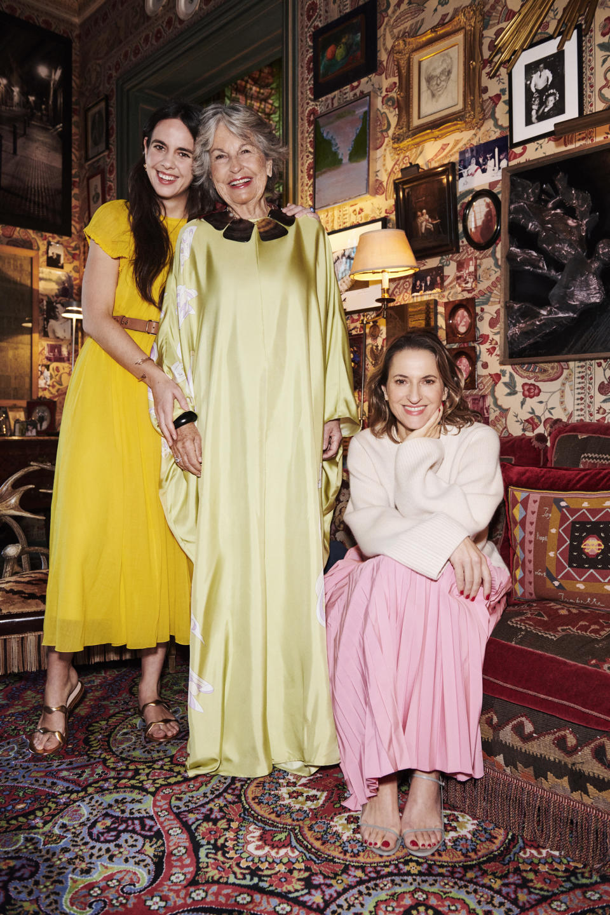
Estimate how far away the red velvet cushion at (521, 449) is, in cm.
233.8
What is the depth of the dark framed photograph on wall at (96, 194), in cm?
534.4
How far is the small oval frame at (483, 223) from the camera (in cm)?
284.6
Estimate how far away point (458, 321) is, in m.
2.943
